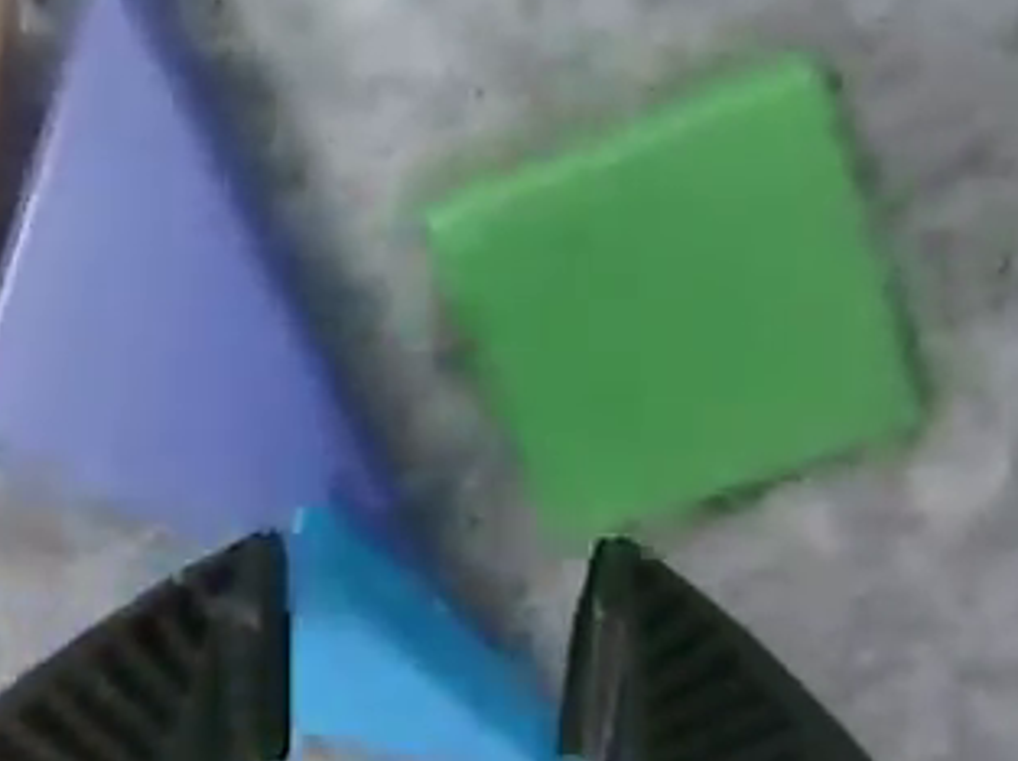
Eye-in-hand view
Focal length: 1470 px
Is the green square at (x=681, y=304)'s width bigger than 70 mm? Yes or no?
no
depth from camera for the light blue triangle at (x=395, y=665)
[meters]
Depth: 0.137 m.
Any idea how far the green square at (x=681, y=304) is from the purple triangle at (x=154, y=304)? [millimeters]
Estimated: 47 mm.
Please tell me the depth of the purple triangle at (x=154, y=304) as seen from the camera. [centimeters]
Approximately 13.1 cm.
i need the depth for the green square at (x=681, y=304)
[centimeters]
13.3 cm.
